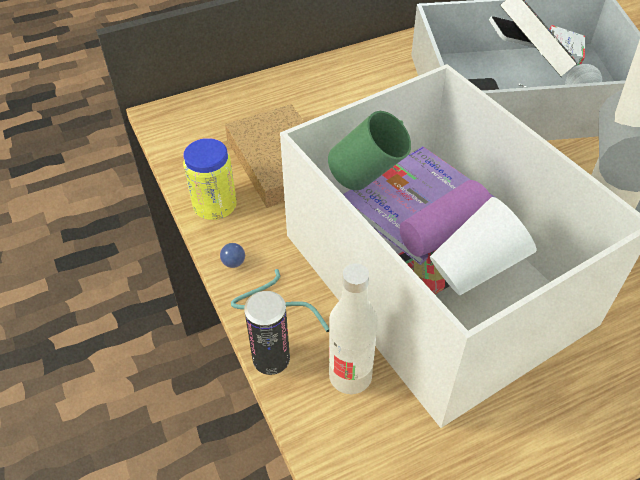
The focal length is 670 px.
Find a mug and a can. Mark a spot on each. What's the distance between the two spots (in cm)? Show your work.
Mug: pixel (364, 154), depth ≈ 88.1 cm
Can: pixel (268, 332), depth ≈ 84.9 cm
Gap across the image ≈ 26.1 cm
Depth gap = 88.1 − 84.9 = 3.2 cm
Distance = √(gap across the image² + depth gap²) = √(26.1² + 3.2²) = 26.3 cm
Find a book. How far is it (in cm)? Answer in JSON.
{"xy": [539, 35], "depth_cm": 118.6}
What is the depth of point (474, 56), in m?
1.43
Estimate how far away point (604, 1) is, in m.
1.38
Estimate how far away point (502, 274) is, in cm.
104.4
